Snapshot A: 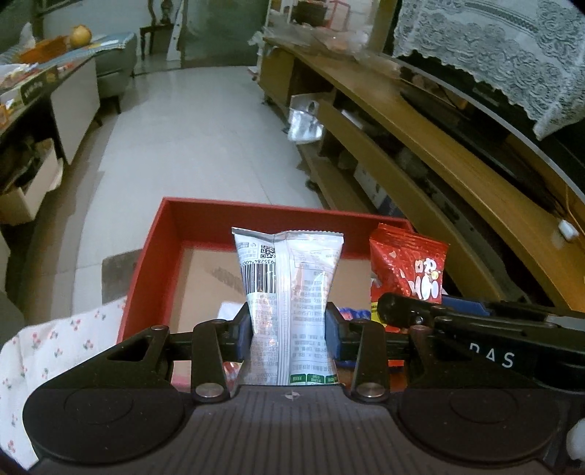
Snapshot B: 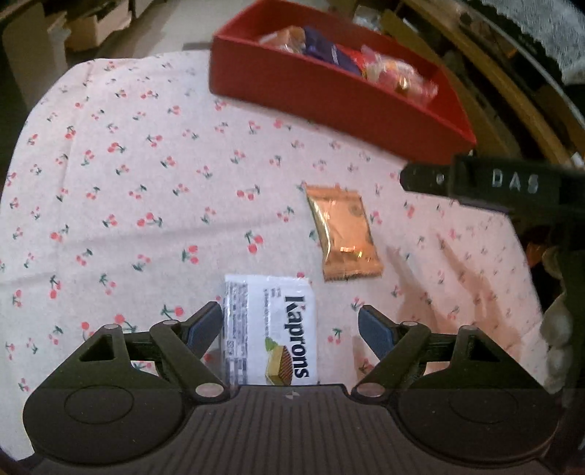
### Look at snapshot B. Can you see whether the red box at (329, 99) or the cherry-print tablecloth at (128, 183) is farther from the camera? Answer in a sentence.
Measured from the camera, the farther of the red box at (329, 99) and the cherry-print tablecloth at (128, 183) is the red box.

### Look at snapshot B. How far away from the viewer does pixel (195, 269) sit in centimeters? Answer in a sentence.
The picture puts pixel (195, 269) at a depth of 17.6 centimetres.

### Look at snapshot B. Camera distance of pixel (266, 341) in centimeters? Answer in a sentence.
The camera is separated from pixel (266, 341) by 14.6 centimetres.

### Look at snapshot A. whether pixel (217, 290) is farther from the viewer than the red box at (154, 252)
Yes.

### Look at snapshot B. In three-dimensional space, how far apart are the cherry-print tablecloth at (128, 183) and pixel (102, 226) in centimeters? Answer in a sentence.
The 3D distance between the cherry-print tablecloth at (128, 183) and pixel (102, 226) comes to 4.1 centimetres.

